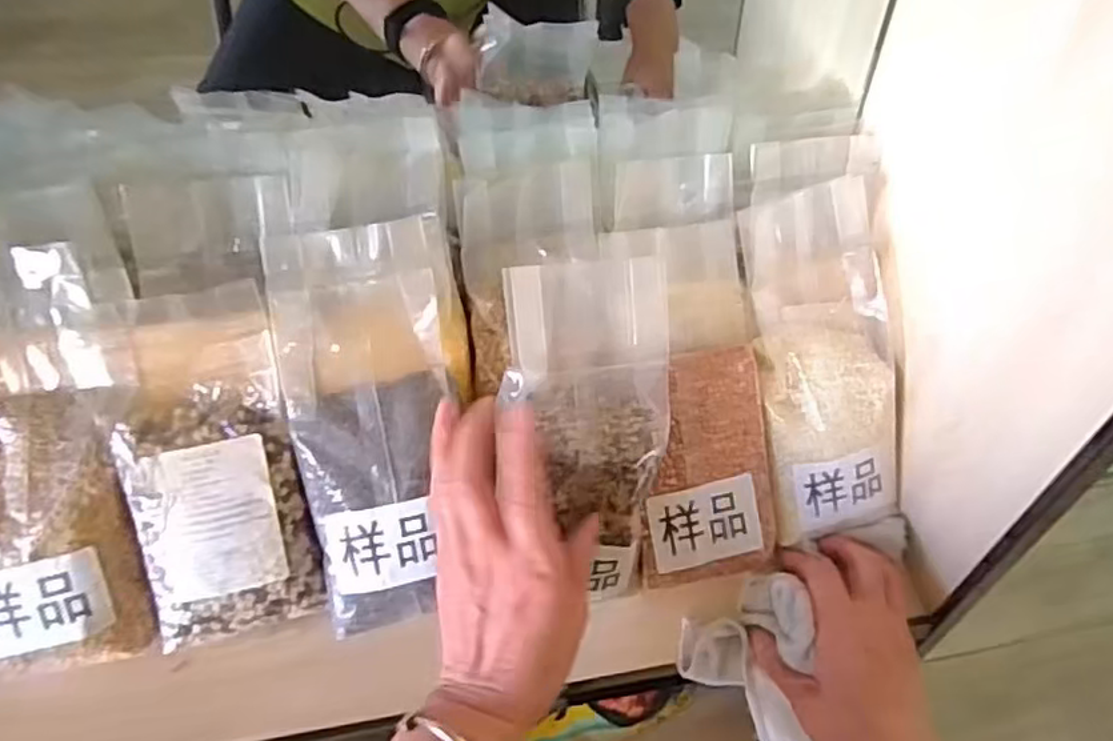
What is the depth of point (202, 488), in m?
0.421
